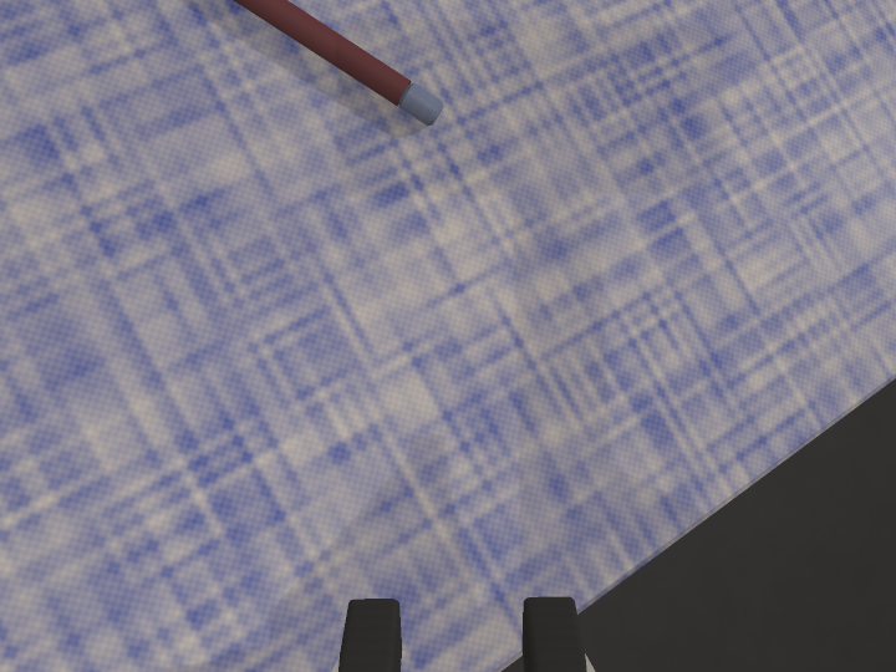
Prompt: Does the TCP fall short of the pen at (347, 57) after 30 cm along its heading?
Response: No

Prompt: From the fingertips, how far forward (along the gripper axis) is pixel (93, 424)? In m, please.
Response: 0.067 m in the pointing direction.

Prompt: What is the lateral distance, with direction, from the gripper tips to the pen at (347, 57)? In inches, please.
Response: For the pen at (347, 57): 1.1 in to the left.

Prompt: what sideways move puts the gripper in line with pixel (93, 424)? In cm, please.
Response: Approximately 8.4 cm to the left.

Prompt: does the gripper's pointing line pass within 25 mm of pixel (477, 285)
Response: Yes

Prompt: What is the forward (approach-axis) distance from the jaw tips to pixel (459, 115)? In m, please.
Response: Still 0.135 m.

